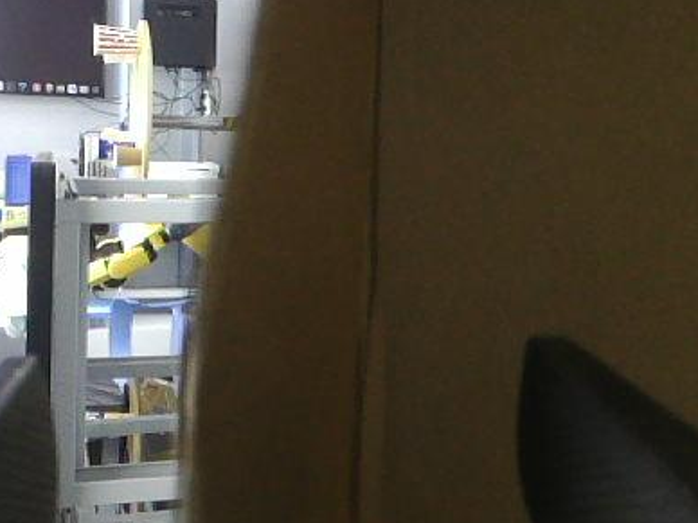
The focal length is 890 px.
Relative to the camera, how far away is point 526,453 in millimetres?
121

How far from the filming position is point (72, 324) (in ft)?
5.813

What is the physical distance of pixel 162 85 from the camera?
19.719 ft

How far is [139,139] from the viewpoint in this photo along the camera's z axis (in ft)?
11.882

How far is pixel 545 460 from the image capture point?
114 mm

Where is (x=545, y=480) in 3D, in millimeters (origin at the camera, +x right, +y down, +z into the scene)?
(24, 26, 114)

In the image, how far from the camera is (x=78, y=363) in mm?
1809

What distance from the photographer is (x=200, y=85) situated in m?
6.069

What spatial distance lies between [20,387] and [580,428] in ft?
0.211

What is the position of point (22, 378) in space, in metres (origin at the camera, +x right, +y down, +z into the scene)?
(-0.040, 0.014, 0.107)

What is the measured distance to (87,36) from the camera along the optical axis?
600.3cm

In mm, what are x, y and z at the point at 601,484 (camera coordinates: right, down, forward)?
(26, 23, 98)

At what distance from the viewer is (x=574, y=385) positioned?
0.105 meters
